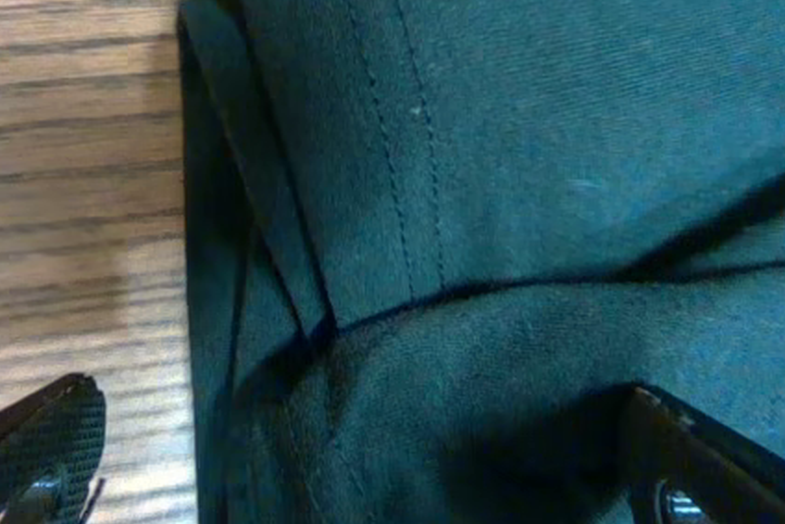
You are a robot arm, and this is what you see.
in-plane offset from the tool axis to the dark fabric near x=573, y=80:
right by 0.037 m, then up by 0.044 m
forward end effector travel left to the dark fabric:
0.033 m
